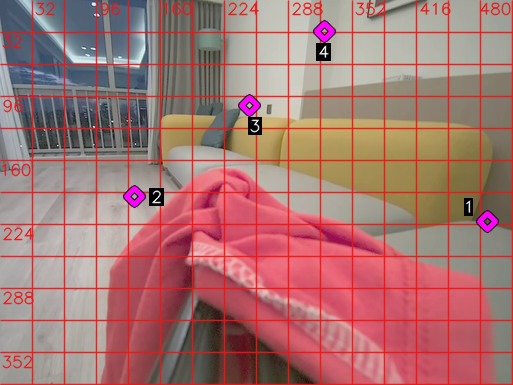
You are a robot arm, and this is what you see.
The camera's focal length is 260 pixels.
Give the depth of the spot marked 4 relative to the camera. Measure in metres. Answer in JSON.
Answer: {"result_m": 2.35}
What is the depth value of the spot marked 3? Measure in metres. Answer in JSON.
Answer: {"result_m": 3.25}
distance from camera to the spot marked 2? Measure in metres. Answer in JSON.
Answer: {"result_m": 2.22}
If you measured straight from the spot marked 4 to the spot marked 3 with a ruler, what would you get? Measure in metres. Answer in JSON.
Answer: {"result_m": 1.17}
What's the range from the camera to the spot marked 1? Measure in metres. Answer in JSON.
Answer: {"result_m": 1.14}
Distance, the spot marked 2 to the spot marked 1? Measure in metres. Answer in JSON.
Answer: {"result_m": 2.27}
